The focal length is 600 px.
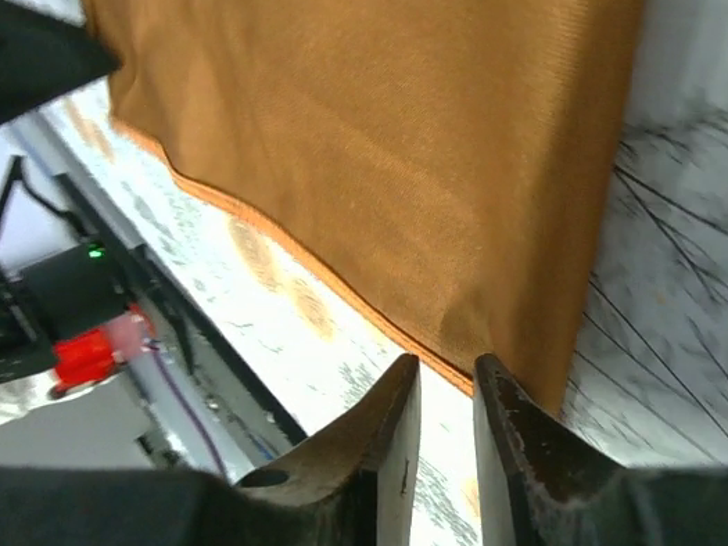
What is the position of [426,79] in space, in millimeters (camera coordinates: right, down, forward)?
(13, -39, 122)

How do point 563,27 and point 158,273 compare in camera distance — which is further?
point 158,273

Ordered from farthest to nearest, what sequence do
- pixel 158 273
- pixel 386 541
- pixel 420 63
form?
pixel 158 273, pixel 420 63, pixel 386 541

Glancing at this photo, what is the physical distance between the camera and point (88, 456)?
2.253 m

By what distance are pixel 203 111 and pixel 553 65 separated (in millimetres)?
153

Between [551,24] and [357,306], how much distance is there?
0.385 feet

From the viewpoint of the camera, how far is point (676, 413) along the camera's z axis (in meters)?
0.107

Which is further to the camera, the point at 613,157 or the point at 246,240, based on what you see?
the point at 246,240

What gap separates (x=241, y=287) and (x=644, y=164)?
0.229m

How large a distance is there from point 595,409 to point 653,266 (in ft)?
0.140

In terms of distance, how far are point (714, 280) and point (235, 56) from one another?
0.481ft

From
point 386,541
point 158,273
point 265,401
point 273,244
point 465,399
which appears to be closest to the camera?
point 386,541

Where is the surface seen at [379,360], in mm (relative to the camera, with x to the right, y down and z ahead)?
(6, 30, 207)

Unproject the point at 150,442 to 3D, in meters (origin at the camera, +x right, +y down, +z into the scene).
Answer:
(-0.756, 0.611, 2.253)

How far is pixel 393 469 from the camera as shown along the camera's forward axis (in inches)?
3.03

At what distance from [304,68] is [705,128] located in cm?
10.4

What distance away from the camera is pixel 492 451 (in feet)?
0.280

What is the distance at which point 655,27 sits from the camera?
0.079 metres

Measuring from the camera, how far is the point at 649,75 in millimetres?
83

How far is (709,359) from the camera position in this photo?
3.77 inches

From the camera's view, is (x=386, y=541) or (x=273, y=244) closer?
(x=386, y=541)

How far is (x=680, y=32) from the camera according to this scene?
77mm

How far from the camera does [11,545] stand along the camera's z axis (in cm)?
3.3
